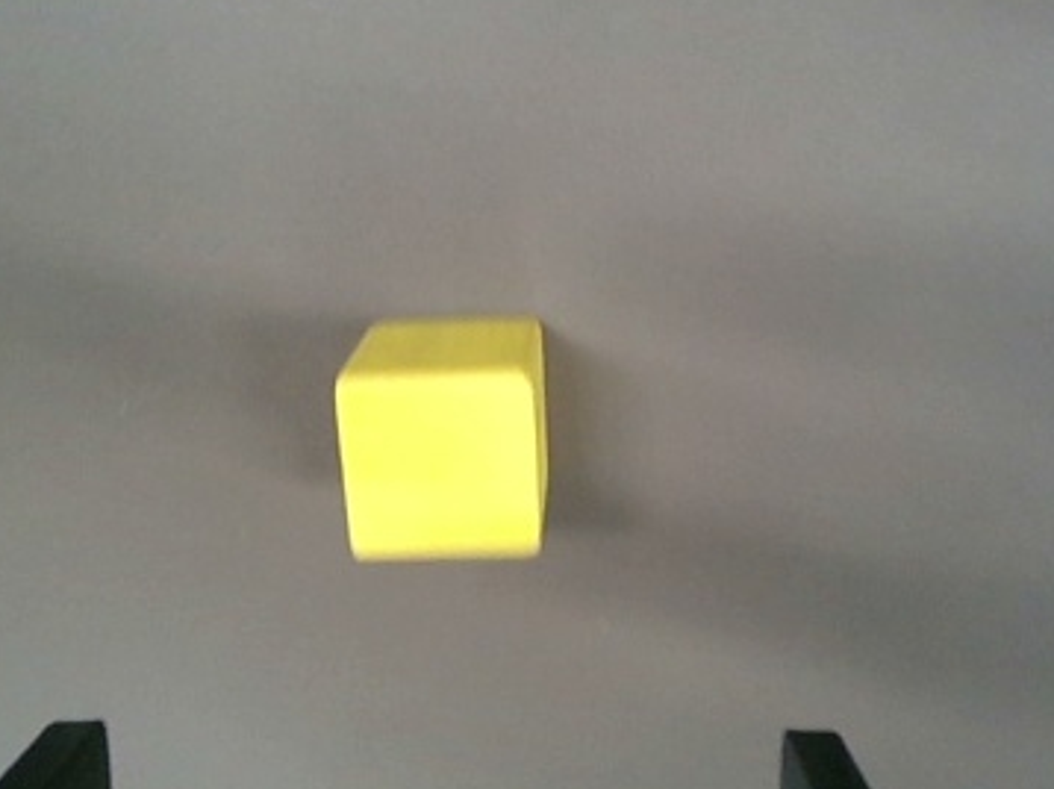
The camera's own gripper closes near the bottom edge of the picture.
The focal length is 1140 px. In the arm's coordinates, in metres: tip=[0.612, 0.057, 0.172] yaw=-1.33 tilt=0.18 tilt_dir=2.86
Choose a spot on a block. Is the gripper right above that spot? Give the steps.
Block: at (443, 437)
Spot straight below the gripper: (527, 451)
Offset right in the picture ≈ -0.021 m
Offset up in the picture ≈ 0.004 m
Picture right, in the arm's axes = (cos(yaw), sin(yaw)) = (cos(-1.33), sin(-1.33)) = (0.238, -0.971)
Picture up, in the arm's axes = (-sin(yaw), cos(yaw)) = (0.971, 0.238)
Move = offset right × picture right + offset up × picture up = -0.021 × (0.238, -0.971) + 0.004 × (0.971, 0.238) = (-0.001, 0.021) m
Target = tip + move = (0.612, 0.057) + (-0.001, 0.021) = (0.611, 0.078) m
Length of the move = √((-0.001)² + 0.021²) = 0.021 m
Lined up (within 0.02 m)? 0.021 ≥ 0.02, so no
